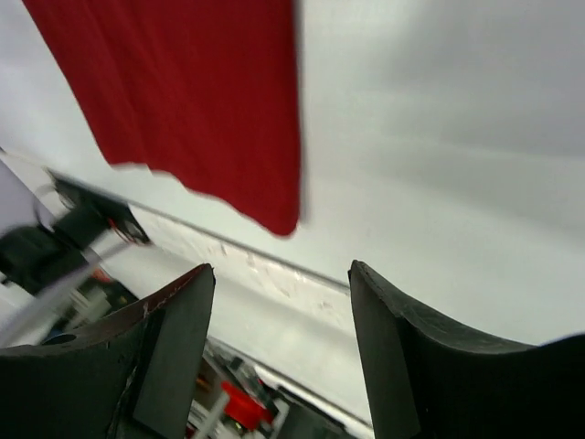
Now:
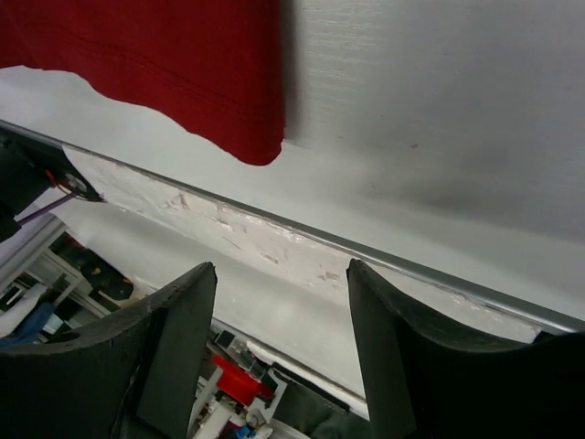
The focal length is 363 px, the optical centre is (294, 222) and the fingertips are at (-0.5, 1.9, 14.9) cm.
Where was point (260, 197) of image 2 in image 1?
[281, 252]
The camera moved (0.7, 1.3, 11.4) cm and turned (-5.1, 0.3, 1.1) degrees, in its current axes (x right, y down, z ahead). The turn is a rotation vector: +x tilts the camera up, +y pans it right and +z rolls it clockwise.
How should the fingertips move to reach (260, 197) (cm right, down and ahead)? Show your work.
Match in image 1: (281, 252)
Lens distortion: small
Corrected for the turn = (281, 252) rotated by (5.1, -0.3, -1.1) degrees = (279, 220)
Parallax in y = 220 - 197 = 23 px
Pixels from centre = 220 - 222 = -2 px
Depth = (focal length * move down - pixels from centre * move ahead) / parallax = (363 * 1.3 - (-2) * 11.4) / 23 = (471.9 - (-22.8)) / 23 = 494.7 / 23 = 21.5 cm
Right of the camera = (x - centre x) * depth / focal length = (260 - 294) * 21.5 / 363 = -2.0 cm
Down from the camera = (y - centre y) * depth / focal length = (197 - 222) * 21.5 / 363 = -1.5 cm
From the fingertips = (right, down, depth) - fingertips = (-2.0, -1.5, 21.5) - (-0.5, 1.9, 14.9) = (-1.5, -3.4, 6.6) cm
Would closing now pinch that exact spot? no
